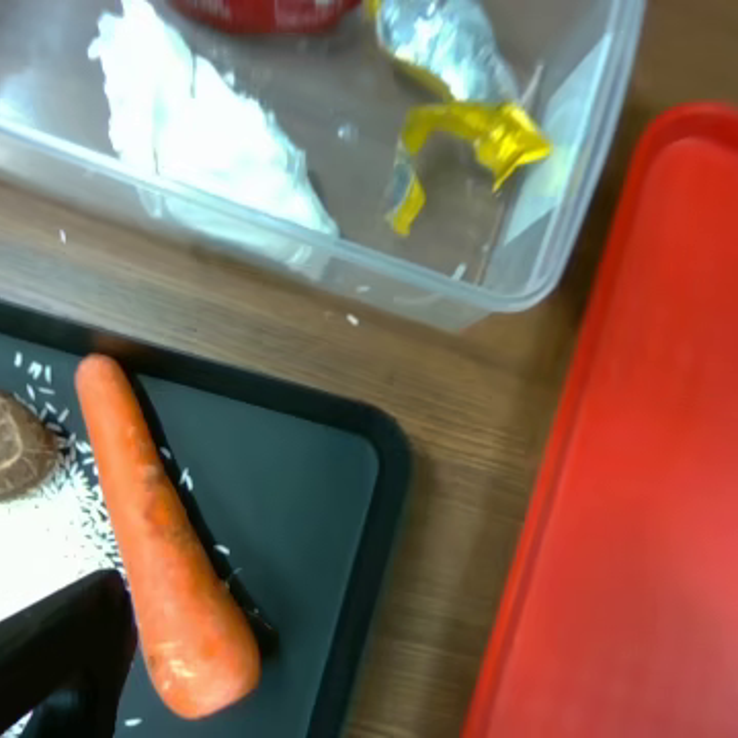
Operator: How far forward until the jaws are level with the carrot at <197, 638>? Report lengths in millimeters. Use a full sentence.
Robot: Looking down the gripper's axis, the fingertips are behind the carrot at <197, 638> by 104 millimeters.
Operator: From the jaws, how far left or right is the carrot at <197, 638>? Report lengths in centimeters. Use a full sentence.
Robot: In the left-right direction, the carrot at <197, 638> is displaced from the claw by 9.6 centimeters left.
